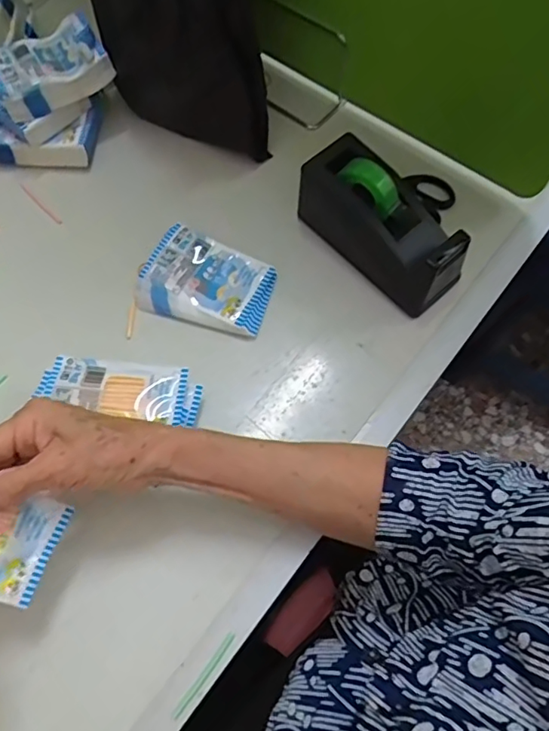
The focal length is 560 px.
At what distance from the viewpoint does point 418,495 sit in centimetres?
35.4

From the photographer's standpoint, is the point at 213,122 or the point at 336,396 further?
the point at 213,122

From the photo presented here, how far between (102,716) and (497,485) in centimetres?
30.1

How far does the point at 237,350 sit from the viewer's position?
474 millimetres

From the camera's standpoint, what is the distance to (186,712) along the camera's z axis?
37.8 cm

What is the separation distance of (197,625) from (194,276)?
280mm

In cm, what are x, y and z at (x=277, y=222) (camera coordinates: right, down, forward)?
(0.3, -13.5, 52.8)

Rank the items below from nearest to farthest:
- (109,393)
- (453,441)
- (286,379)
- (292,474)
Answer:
1. (292,474)
2. (109,393)
3. (286,379)
4. (453,441)

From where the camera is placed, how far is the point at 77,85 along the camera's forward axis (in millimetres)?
510

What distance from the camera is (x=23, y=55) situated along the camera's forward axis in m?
0.511

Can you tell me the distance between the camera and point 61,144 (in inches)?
20.80

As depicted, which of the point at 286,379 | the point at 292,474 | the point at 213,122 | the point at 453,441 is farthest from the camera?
the point at 453,441

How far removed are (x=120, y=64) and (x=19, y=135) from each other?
0.385 feet

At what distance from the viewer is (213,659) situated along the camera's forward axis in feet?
1.257

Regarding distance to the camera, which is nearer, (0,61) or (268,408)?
(268,408)

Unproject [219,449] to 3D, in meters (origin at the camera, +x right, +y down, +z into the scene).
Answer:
(-0.036, 0.054, 0.361)

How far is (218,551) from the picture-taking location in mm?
407

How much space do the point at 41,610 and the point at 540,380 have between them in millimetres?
934

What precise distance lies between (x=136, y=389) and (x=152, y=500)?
0.280 feet

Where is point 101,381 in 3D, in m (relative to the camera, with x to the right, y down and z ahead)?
(-0.133, 0.012, 0.427)

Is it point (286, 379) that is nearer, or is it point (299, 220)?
point (286, 379)

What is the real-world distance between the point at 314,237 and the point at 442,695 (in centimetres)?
37.1

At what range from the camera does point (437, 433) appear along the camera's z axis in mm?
1110
